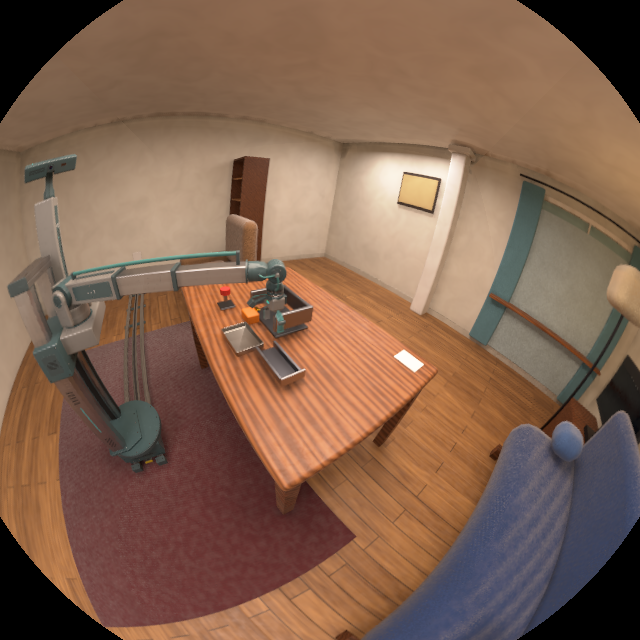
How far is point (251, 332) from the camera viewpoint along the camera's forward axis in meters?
1.09

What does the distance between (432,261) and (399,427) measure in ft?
7.80

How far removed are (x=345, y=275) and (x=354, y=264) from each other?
0.43 metres

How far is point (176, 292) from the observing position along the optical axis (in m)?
2.87

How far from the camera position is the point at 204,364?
1799 mm

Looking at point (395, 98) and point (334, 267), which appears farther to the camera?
point (334, 267)

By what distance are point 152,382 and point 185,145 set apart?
3.26 metres

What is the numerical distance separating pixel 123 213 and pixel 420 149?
15.409 ft

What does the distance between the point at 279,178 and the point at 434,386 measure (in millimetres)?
4044

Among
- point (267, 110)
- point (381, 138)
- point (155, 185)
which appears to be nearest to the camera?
point (267, 110)

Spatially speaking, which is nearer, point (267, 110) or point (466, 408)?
point (466, 408)

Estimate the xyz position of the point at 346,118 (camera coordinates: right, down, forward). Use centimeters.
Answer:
(37.2, -282.9, 227.4)

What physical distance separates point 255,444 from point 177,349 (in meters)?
1.79

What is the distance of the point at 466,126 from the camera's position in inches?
55.98

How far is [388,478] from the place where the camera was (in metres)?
1.23

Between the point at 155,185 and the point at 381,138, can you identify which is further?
the point at 381,138

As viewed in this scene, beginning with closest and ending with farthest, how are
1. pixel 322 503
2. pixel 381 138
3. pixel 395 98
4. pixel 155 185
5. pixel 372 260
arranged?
pixel 322 503
pixel 395 98
pixel 155 185
pixel 381 138
pixel 372 260

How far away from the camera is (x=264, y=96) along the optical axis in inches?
65.70

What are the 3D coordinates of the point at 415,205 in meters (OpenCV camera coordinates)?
(1.527, -1.830, 3.079)

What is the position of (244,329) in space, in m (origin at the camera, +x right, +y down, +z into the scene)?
(-0.384, 0.048, 1.108)

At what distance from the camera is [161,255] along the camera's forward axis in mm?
2927

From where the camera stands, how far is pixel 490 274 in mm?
2509

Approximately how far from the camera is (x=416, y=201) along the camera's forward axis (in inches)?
119.73
